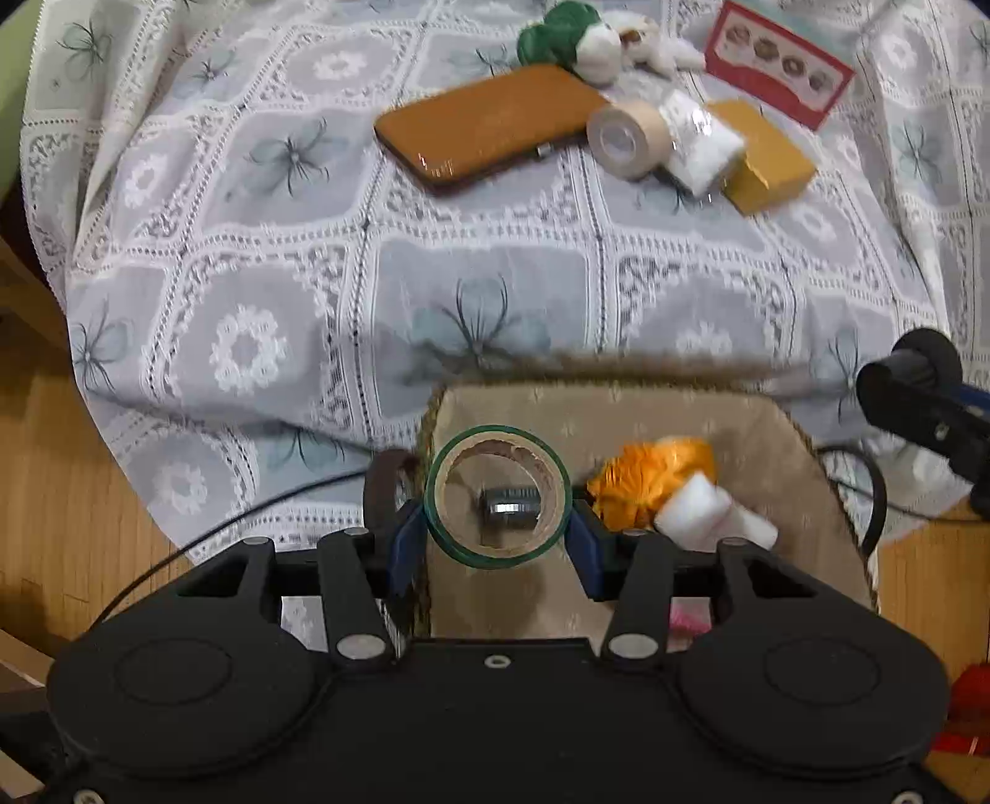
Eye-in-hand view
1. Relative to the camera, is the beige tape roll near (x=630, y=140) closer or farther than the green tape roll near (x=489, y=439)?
Farther.
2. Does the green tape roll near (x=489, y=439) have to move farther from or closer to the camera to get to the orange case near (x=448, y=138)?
Farther.
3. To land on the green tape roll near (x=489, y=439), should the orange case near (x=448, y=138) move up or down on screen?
Down.
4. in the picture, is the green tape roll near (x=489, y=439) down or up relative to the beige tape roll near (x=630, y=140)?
Down.
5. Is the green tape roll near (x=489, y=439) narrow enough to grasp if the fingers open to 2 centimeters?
No.
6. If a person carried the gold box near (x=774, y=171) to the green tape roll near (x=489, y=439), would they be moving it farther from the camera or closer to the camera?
Closer.
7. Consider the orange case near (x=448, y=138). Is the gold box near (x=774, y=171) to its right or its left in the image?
Right.
